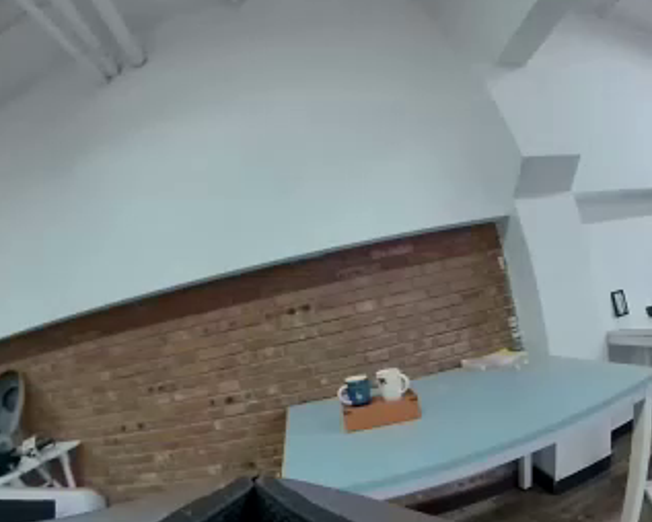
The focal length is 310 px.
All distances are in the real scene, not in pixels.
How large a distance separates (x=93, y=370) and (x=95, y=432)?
0.346 metres

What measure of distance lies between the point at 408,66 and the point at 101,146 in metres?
1.640

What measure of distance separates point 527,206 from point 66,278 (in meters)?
2.245

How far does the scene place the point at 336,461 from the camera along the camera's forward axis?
0.705 metres

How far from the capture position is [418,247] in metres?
1.542

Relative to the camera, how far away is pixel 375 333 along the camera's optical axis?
1433mm

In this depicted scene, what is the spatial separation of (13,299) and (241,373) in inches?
52.96

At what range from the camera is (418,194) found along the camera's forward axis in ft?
4.758

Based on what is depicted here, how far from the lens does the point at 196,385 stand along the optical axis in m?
1.295

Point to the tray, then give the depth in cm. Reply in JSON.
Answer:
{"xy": [379, 412], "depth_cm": 89.7}

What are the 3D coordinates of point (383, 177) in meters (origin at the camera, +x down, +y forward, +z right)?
(-0.374, 1.451, 0.261)

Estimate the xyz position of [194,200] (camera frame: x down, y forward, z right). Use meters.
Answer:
(-0.295, 1.352, -0.582)

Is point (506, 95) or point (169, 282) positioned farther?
point (506, 95)

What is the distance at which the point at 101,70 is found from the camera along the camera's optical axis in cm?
142.4

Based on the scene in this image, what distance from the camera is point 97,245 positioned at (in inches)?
49.79

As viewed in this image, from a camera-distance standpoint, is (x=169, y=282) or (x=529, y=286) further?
(x=529, y=286)

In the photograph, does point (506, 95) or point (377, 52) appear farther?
point (377, 52)

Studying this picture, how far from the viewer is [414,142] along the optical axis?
150.5 centimetres
